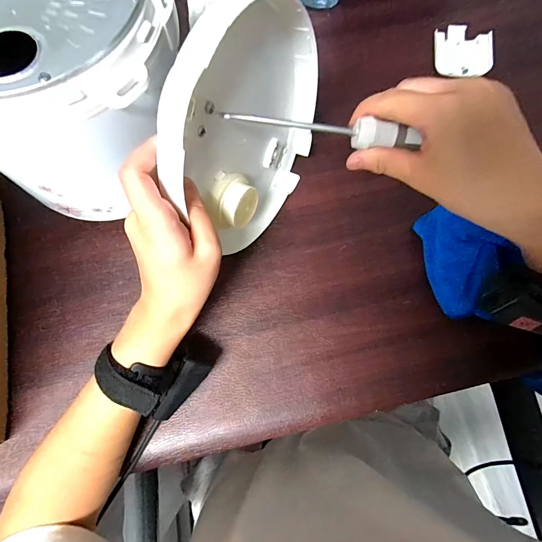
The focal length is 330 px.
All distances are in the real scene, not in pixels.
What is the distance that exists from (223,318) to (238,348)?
0.118 ft

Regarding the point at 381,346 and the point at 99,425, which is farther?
the point at 381,346

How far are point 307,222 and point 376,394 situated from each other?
203 mm

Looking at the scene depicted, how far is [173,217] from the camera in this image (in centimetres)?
22.1

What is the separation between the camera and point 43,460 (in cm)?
25.7

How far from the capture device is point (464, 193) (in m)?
0.213

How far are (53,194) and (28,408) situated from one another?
22.2 cm

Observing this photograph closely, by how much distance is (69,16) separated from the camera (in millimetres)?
229

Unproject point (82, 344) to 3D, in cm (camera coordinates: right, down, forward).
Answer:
(-20.5, 8.0, 35.1)

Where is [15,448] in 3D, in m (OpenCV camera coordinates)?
(-0.256, 0.178, 0.322)

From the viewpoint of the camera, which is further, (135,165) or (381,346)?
(381,346)

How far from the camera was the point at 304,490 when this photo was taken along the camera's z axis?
1.043 ft

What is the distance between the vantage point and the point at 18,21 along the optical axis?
8.89 inches

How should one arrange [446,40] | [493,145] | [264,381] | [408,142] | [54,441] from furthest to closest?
[446,40]
[264,381]
[54,441]
[408,142]
[493,145]

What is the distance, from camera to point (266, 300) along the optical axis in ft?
1.203

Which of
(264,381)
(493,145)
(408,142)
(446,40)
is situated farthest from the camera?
(446,40)

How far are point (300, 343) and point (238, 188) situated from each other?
175 mm

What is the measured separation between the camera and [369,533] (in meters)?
0.250

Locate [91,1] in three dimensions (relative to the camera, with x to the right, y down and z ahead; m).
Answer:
(-0.128, -0.192, 0.232)

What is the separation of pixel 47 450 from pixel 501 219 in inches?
14.81

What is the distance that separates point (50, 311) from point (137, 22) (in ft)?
0.976

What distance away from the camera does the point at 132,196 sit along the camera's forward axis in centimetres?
21.1

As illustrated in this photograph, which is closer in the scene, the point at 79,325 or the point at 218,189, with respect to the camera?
the point at 218,189
